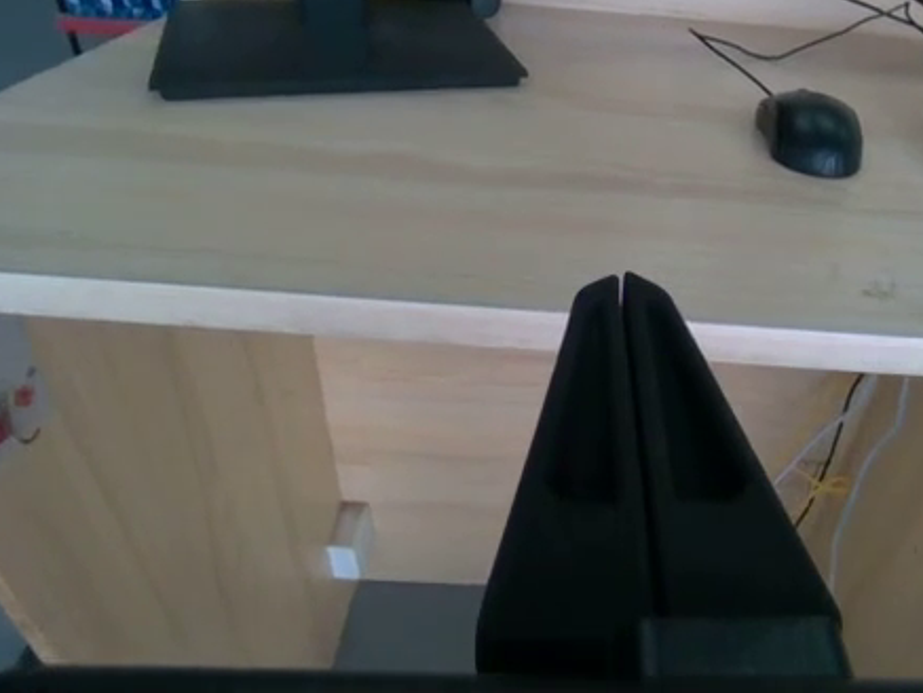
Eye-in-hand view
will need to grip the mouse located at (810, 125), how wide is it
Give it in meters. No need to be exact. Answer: 0.05 meters
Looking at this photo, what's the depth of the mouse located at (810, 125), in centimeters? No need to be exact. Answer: 38 centimeters
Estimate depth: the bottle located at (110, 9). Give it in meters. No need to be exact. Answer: 1.21 meters
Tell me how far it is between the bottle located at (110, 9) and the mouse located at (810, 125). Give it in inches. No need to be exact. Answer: 52 inches
